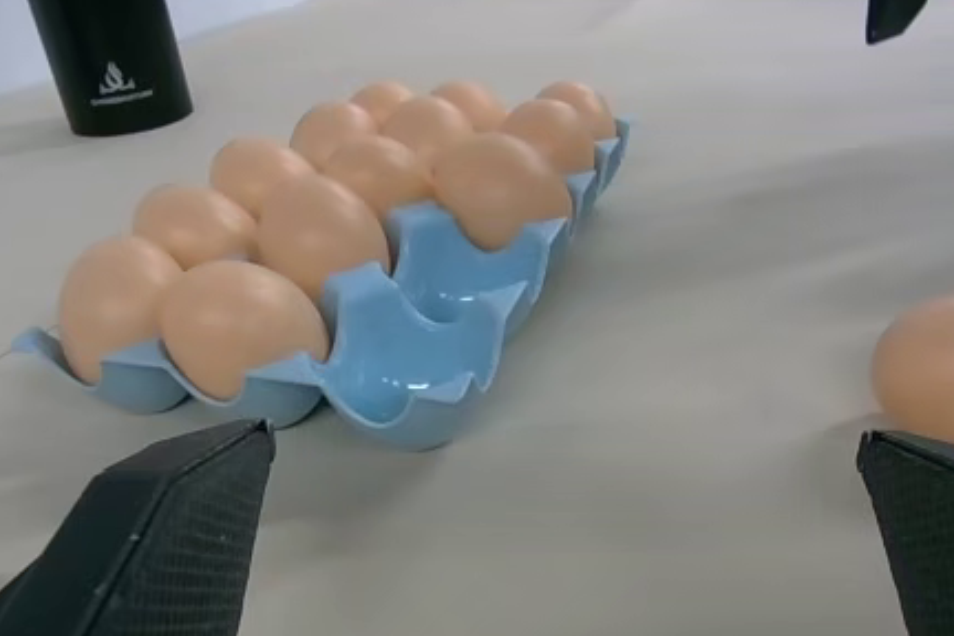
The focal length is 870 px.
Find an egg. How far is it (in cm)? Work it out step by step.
Position in the image: (115, 283)
Endpoints: (83, 378), (137, 240)
Apparent size = √((137 − 83)² + (378 − 240)²) = 148 px
True size ≈ 4.3 cm
Depth = focal length × true size / apparent size = 870 × 4.3 / 148 = 25.3 cm
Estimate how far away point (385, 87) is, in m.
0.38
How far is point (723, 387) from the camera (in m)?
0.25
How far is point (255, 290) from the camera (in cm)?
23.2
